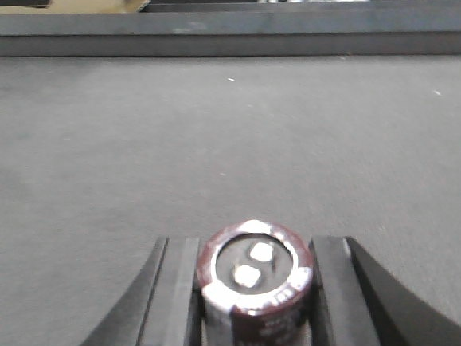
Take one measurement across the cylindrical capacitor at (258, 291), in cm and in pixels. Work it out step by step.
Real size ≈ 2.5 cm
Endpoints: (201, 291), (308, 291)
Size in the image = 308 - 201 = 107 px
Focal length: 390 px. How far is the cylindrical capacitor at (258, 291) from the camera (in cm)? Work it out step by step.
Distance = focal length * real size / size in the image = 390 * 2.5 / 107 = 9.1 cm
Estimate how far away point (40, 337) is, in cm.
25.6
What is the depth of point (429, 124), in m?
0.51
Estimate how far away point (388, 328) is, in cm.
7.3
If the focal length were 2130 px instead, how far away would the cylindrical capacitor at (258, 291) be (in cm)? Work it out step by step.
Distance = focal length * real size / size in the image = 2130 * 2.5 / 107 = 49.8 cm
